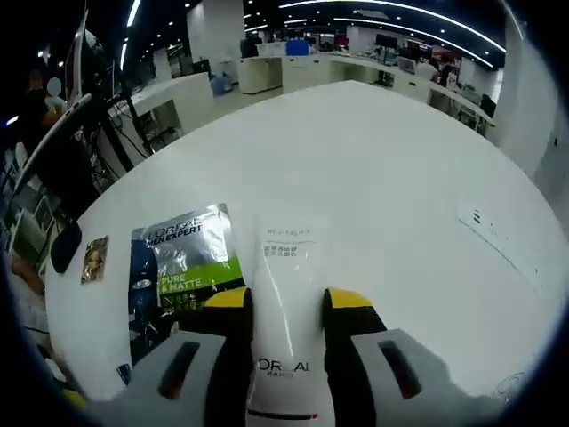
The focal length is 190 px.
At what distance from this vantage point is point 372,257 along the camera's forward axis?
0.137 meters

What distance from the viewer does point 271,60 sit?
248.1 cm

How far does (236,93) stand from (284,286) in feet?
12.411

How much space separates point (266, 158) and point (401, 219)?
170mm

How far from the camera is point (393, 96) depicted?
0.484 metres

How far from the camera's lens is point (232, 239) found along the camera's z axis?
5.96 inches

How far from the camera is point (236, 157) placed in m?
0.234

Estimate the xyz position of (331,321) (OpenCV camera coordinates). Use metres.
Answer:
(0.020, 0.052, 0.074)

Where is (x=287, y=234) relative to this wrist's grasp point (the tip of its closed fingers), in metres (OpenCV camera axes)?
(-0.012, -0.034, 0.021)

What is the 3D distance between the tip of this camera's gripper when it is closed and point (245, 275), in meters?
0.043

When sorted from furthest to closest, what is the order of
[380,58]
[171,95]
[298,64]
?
1. [380,58]
2. [298,64]
3. [171,95]

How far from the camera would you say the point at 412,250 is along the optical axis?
0.448 ft

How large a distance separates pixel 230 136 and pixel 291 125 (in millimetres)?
101

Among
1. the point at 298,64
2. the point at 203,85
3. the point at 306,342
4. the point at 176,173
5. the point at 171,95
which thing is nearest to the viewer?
the point at 306,342

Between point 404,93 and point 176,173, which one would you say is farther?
point 404,93

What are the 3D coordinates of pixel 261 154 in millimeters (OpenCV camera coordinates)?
(-34, -70, 236)

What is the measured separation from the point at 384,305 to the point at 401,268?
0.036m

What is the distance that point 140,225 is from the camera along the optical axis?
0.165 meters

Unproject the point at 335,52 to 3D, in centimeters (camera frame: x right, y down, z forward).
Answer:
(125.7, -414.3, 359.7)

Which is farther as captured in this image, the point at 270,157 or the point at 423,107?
the point at 423,107

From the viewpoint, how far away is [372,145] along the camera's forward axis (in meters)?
0.248

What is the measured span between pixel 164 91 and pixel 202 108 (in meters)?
0.428

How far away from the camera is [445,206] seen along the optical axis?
6.53 inches

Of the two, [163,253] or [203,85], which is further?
[203,85]

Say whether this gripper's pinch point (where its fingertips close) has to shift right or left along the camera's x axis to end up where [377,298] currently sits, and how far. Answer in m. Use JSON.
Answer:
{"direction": "right", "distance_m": 0.053}

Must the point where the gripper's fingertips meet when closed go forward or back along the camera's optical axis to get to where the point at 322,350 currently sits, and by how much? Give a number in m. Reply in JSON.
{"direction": "back", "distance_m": 0.041}

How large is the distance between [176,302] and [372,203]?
196 mm
